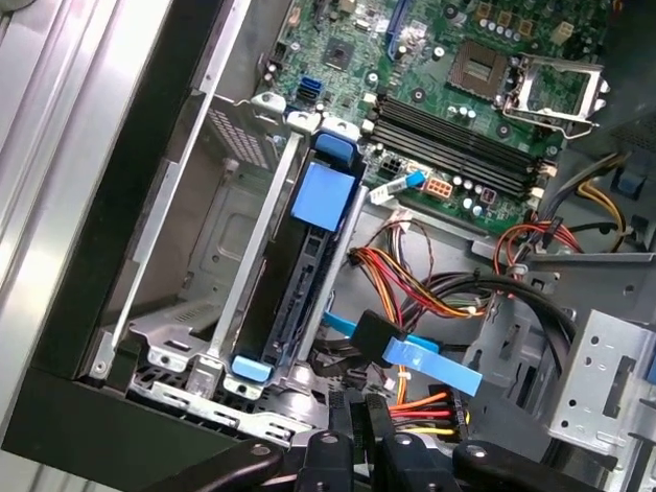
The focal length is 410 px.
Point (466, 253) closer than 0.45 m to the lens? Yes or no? Yes
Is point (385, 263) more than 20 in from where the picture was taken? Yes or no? No
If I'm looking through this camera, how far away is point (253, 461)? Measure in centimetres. 9.8 cm
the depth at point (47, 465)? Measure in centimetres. 16.1 cm
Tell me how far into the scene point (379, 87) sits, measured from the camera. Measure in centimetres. 32.9 cm
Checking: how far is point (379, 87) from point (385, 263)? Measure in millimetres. 143 mm
